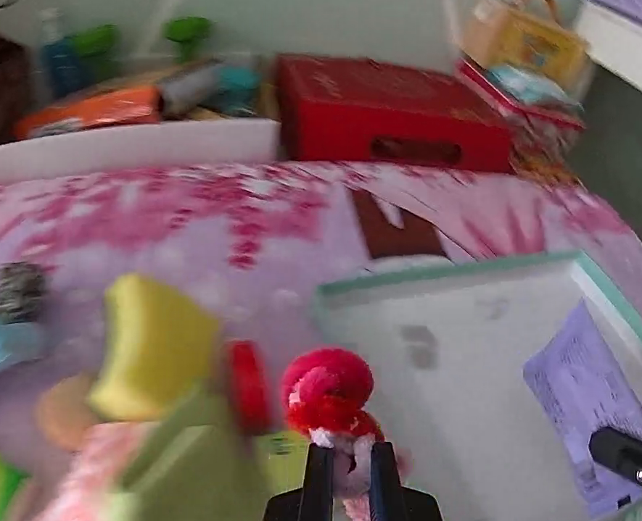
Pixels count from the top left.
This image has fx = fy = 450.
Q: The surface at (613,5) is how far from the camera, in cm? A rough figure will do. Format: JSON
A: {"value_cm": 60}
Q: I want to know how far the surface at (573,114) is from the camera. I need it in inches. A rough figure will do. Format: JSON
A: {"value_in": 28}
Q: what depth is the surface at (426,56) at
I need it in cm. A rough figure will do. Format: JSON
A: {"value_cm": 78}
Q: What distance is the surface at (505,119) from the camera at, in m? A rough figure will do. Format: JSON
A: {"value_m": 0.67}
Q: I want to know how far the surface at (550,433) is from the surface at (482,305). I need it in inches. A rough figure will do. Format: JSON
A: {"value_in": 5}
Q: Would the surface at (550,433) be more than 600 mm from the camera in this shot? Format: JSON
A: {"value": false}
